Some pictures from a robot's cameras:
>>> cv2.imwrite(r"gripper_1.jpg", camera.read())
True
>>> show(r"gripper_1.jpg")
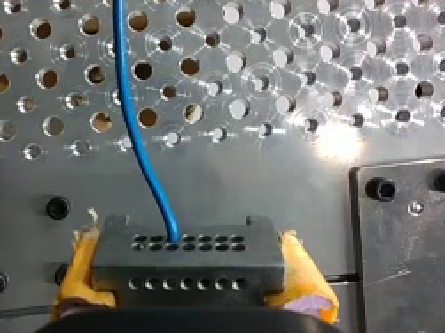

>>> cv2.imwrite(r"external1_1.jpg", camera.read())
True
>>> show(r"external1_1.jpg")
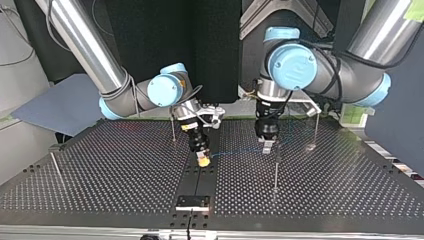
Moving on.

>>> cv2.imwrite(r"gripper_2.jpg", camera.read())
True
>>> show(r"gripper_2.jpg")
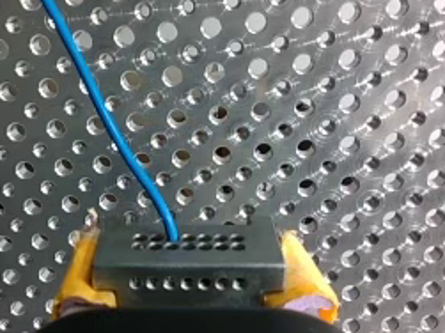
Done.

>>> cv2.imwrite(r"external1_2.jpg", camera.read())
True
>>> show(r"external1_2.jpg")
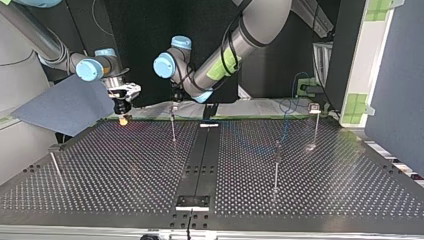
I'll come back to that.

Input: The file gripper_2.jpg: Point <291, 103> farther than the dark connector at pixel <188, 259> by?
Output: 5.0 inches.
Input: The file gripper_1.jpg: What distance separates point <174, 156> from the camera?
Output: 9.1 inches.
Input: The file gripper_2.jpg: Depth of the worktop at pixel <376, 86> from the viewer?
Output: 9.9 inches.
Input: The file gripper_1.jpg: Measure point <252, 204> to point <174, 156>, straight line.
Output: 1.6 inches.
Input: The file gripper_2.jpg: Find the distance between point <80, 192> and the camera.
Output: 10.6 inches.
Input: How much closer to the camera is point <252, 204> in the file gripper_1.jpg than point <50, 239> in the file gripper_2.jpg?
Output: 1.6 inches.
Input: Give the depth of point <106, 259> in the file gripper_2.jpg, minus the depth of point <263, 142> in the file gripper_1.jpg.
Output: -4.2 inches.
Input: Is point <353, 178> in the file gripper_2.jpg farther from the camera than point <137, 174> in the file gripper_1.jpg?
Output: Yes.
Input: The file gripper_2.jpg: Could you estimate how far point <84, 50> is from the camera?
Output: 9.7 inches.
